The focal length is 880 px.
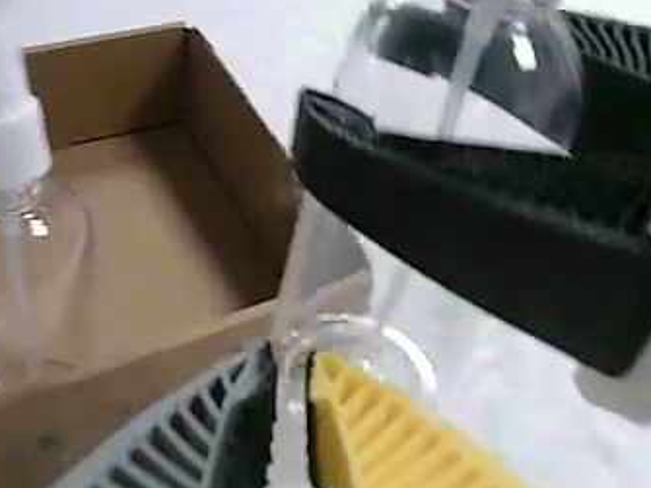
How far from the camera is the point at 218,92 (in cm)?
42.2

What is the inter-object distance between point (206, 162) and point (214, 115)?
30mm

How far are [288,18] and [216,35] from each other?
5.1cm

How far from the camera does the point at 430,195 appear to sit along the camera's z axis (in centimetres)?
12.7

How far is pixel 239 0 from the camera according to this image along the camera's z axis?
563 millimetres

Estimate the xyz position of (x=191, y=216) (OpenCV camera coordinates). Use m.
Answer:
(-0.065, -0.013, 0.429)

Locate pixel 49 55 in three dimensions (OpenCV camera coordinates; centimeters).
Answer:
(-12.9, -8.9, 41.1)

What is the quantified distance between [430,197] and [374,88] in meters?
0.025

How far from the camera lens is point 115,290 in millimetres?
396

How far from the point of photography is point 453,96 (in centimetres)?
13.7

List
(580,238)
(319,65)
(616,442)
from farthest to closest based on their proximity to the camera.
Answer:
(319,65)
(616,442)
(580,238)

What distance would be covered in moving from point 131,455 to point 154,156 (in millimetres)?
360

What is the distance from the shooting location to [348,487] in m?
0.107

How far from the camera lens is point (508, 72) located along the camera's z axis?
137 mm

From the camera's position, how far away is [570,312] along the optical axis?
123mm

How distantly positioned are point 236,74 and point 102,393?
251 mm

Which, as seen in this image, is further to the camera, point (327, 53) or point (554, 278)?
point (327, 53)

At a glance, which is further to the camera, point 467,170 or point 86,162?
point 86,162

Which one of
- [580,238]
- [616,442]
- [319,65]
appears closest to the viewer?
[580,238]

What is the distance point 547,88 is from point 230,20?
1.426 ft

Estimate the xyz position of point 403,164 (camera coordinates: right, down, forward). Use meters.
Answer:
(0.012, -0.012, 0.129)

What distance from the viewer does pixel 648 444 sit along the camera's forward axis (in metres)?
0.367

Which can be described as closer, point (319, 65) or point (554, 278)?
point (554, 278)
